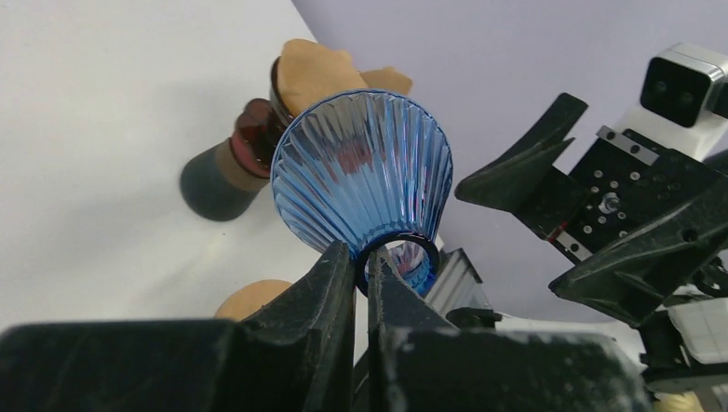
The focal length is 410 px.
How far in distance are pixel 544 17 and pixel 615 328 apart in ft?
1.648

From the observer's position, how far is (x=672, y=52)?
250 millimetres

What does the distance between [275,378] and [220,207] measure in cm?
46.4

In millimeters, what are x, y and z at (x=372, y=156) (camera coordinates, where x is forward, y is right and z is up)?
(167, 4, 20)

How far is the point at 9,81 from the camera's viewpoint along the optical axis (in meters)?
0.401

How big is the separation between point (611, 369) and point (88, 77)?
0.561m

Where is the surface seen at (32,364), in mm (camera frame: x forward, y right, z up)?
(33, -27, -13)

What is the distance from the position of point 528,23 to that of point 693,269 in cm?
57.3

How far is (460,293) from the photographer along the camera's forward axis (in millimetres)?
828

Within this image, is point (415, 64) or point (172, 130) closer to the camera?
point (172, 130)

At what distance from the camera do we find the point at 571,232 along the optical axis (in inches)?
11.62

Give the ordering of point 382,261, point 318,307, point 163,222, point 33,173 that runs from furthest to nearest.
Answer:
point 163,222 → point 33,173 → point 382,261 → point 318,307

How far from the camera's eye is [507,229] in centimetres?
83.4

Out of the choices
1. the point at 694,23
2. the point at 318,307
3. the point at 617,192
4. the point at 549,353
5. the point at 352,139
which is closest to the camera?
the point at 549,353

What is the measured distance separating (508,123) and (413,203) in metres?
0.664

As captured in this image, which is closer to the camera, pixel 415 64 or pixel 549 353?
pixel 549 353

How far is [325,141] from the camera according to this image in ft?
0.569

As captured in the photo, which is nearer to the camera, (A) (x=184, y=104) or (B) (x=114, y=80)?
(B) (x=114, y=80)

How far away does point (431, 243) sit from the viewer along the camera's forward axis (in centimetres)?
14.4

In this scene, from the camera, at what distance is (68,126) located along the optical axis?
16.62 inches

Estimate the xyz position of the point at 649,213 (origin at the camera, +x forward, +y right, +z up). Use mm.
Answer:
(262, 190, -5)

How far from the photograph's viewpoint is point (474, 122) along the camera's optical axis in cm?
77.9

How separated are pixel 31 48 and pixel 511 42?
67.6 cm
